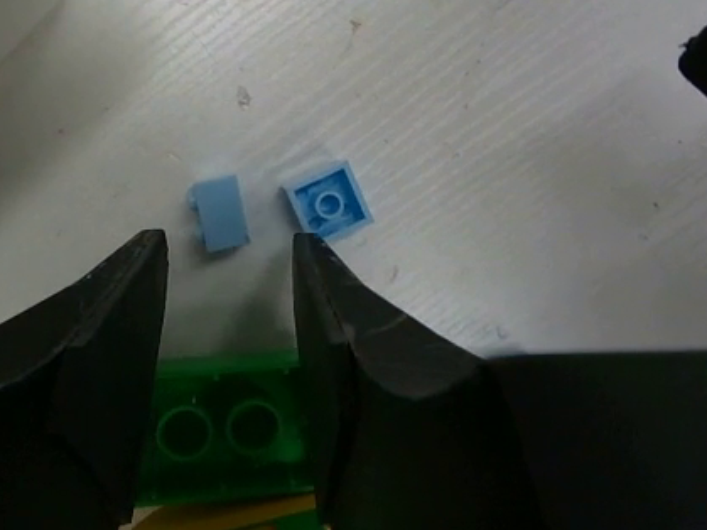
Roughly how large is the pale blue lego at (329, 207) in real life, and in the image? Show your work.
Actual size ≈ 1.7 cm
Edges: (314, 172), (342, 237)
Apparent size = √((342 − 314)² + (237 − 172)²) = 71 px
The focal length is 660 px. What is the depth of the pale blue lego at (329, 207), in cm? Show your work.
Distance from the camera = focal length × actual size / apparent size = 660 × 1.7 / 71 = 15.8 cm
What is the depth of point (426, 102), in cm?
16.4
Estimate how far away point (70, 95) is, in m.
0.158
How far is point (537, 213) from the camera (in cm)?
16.8
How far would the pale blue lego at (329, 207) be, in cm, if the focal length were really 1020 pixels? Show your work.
Distance from the camera = focal length × actual size / apparent size = 1020 × 1.7 / 71 = 24.4 cm
